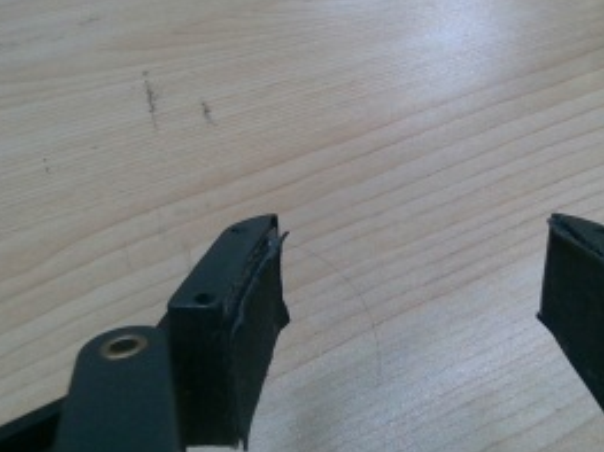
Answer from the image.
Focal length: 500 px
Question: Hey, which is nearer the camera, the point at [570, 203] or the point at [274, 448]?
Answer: The point at [274, 448]

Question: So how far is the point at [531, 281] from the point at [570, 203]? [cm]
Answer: 3.6 centimeters

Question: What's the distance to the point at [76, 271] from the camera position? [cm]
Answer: 17.3 centimeters

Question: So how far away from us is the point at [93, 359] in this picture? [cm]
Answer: 6.7 centimeters

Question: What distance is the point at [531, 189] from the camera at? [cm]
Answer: 16.9 centimeters

